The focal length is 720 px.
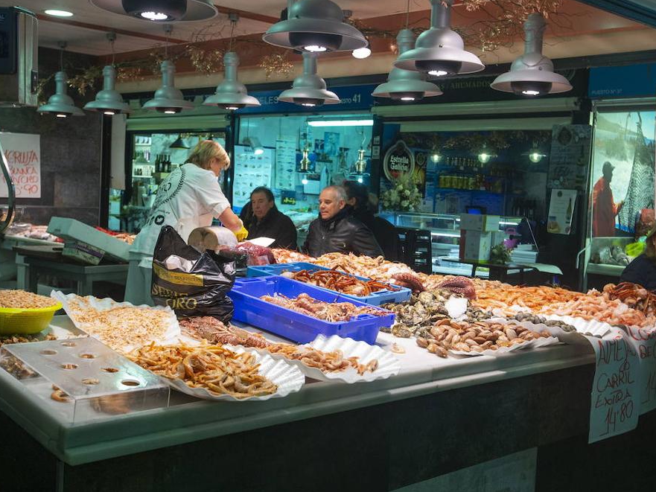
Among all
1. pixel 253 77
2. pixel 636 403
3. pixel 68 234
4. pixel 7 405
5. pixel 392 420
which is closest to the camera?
pixel 7 405

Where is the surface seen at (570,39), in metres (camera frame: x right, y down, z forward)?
(2.26, -1.93, 6.55)

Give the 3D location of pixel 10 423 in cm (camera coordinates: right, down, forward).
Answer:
(-104, 58, 243)

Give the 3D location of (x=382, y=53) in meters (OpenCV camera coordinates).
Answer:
(0.61, -2.14, 7.97)

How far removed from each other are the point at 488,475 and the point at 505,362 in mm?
510

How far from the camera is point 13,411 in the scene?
2354 millimetres

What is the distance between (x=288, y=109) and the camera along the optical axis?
1020 cm

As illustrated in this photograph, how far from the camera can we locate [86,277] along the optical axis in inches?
258

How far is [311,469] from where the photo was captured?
8.67ft

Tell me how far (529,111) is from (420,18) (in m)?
1.55

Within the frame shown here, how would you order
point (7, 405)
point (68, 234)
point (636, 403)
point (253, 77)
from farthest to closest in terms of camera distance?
point (253, 77), point (68, 234), point (636, 403), point (7, 405)

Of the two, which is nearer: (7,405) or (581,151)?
(7,405)

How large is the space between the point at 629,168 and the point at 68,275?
18.1ft

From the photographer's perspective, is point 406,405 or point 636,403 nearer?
point 406,405

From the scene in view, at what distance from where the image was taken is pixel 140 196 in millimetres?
12486

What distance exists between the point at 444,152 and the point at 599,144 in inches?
76.8

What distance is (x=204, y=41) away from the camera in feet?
28.2

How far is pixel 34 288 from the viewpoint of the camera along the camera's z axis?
741 centimetres

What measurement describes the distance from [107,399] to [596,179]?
5948 millimetres

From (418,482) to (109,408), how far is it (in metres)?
1.36

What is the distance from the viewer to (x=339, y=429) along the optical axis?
2714 millimetres

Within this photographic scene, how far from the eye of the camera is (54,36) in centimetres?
1001

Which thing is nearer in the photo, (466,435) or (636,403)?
(466,435)
